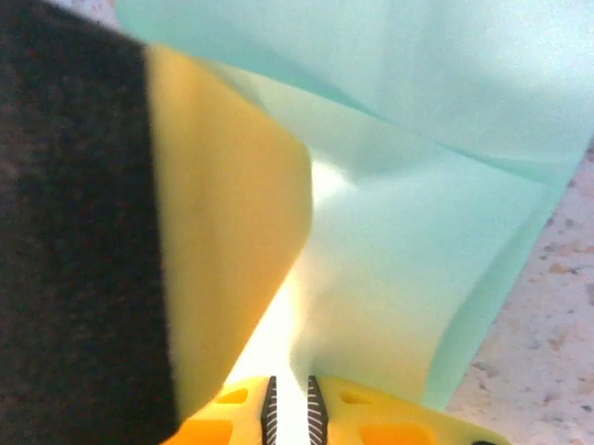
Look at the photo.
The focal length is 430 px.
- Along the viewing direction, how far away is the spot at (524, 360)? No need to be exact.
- About 3 in
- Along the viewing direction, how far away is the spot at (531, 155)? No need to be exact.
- About 3 in
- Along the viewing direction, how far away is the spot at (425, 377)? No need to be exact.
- About 3 in
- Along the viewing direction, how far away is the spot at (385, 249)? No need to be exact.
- About 3 in
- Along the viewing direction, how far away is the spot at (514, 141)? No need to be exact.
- About 3 in
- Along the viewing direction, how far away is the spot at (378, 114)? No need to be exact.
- About 3 in
